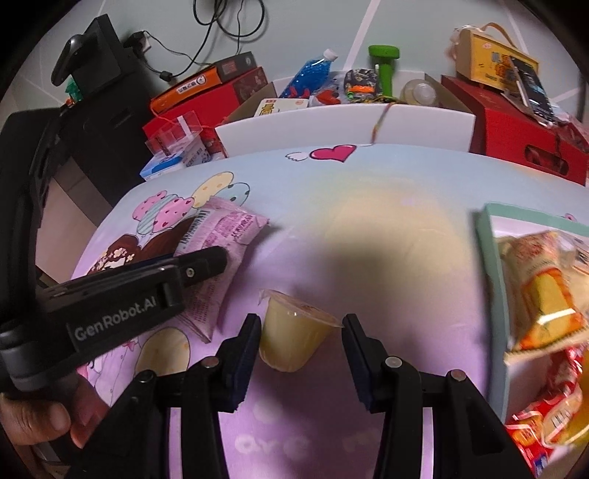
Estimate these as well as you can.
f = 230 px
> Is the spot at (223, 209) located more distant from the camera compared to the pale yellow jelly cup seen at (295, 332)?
Yes.
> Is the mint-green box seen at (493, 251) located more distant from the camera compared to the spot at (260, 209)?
No.
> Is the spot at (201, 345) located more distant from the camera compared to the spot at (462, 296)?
Yes.
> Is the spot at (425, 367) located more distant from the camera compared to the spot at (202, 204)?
No.
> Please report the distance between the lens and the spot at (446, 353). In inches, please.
4.4 in.
